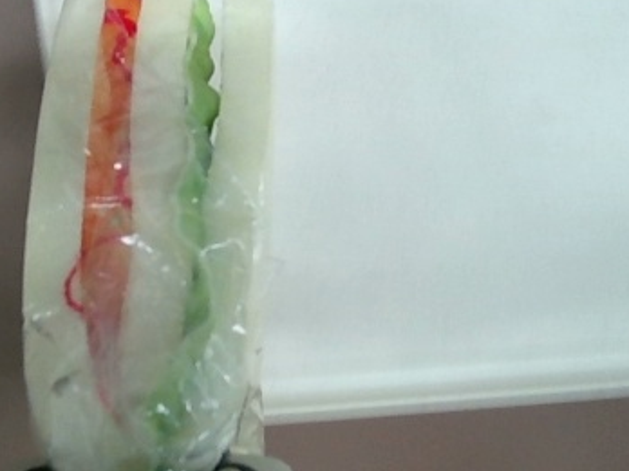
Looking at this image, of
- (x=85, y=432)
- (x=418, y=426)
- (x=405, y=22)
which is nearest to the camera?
(x=85, y=432)

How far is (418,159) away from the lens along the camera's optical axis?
0.290 m

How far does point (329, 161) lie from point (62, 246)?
175mm

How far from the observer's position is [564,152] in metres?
0.297

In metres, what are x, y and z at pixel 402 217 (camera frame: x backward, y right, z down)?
(-0.298, 0.036, -0.008)

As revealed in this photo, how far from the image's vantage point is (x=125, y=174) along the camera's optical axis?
0.124m

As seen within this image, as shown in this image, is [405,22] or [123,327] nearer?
[123,327]

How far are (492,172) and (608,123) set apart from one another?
50mm

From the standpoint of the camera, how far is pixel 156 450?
0.113 m

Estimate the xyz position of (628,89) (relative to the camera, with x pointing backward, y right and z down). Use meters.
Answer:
(-0.290, 0.125, -0.059)

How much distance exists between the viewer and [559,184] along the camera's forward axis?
0.990 ft

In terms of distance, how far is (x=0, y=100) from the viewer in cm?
26.1

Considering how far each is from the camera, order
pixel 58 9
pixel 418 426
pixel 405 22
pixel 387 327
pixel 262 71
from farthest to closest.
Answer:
pixel 418 426, pixel 387 327, pixel 405 22, pixel 58 9, pixel 262 71

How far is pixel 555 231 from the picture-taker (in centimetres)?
31.0

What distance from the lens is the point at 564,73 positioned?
284mm

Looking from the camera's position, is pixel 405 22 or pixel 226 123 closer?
pixel 226 123

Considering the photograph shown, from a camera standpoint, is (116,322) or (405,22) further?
(405,22)

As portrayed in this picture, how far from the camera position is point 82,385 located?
4.49 inches

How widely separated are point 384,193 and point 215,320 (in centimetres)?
18.2

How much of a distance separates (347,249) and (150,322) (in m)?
0.188

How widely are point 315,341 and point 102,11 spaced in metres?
0.204

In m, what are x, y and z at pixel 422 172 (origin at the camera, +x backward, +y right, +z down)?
(-0.292, 0.043, -0.026)

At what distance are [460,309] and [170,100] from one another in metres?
0.217
